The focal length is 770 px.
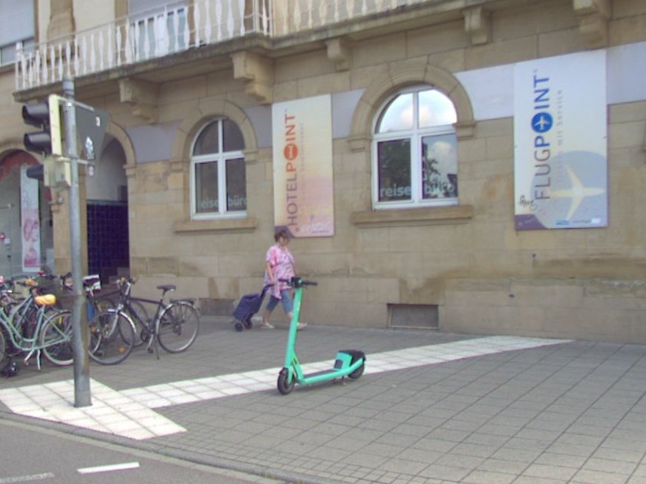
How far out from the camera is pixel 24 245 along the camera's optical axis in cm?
1843

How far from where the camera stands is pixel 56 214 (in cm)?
1566

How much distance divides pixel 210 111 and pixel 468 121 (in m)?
4.57

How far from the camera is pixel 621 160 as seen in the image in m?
10.7

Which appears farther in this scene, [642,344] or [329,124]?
[329,124]

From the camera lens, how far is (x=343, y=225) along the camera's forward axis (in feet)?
40.9

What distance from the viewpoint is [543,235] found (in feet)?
36.4

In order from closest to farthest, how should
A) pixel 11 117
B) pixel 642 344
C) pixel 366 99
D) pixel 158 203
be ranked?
pixel 642 344
pixel 366 99
pixel 158 203
pixel 11 117

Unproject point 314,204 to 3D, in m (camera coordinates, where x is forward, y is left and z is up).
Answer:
(12.71, 0.17, 0.59)

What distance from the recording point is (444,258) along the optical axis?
11.7 m

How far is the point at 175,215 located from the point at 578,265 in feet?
22.3

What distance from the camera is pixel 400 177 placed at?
18.0 m

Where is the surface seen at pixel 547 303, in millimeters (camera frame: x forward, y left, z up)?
(11078, -2896, -801)

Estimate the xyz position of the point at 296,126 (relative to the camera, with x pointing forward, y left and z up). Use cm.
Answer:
(1283, 47, 184)

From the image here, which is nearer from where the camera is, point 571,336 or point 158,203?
point 571,336

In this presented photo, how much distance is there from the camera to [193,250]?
1392cm

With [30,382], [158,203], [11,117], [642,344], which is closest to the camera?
[30,382]

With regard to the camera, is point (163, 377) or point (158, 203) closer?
point (163, 377)

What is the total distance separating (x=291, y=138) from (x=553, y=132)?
13.0 feet

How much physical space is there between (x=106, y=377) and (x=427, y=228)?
534 centimetres

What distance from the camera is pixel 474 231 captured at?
11.5 metres

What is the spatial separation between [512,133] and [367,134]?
2157 millimetres

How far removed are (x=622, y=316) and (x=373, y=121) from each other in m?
4.35
